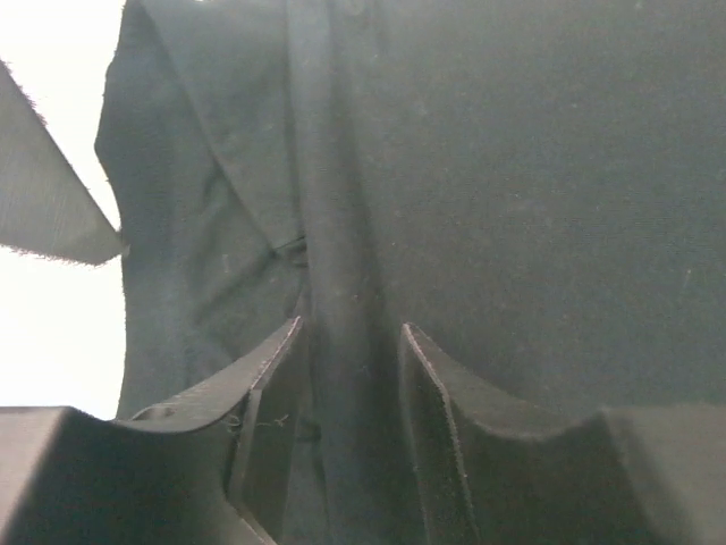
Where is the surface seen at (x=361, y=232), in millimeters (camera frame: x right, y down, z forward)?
(3, -16, 164)

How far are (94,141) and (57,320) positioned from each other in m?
0.08

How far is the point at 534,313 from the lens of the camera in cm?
14.8

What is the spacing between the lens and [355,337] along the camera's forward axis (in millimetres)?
157

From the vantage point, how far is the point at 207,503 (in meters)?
0.06

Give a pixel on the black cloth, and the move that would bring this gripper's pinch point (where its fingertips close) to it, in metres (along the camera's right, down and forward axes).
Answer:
(511,170), offset (0.057, -0.055, 0.006)

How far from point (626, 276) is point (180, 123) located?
0.18 m

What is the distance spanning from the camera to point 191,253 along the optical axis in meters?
0.18

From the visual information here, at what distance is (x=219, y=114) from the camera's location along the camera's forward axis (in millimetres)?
180

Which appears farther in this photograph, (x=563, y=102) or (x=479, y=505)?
(x=563, y=102)

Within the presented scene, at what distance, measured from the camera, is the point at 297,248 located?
0.560 ft

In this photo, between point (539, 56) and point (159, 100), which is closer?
point (539, 56)

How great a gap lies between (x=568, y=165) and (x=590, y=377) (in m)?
0.07

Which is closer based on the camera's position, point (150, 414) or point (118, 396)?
point (150, 414)

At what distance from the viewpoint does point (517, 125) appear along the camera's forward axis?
0.16 metres

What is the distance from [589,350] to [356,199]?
0.09 m

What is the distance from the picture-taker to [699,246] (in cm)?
14.0

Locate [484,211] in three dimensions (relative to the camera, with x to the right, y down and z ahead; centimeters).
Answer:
(4.6, -2.3, 15.6)
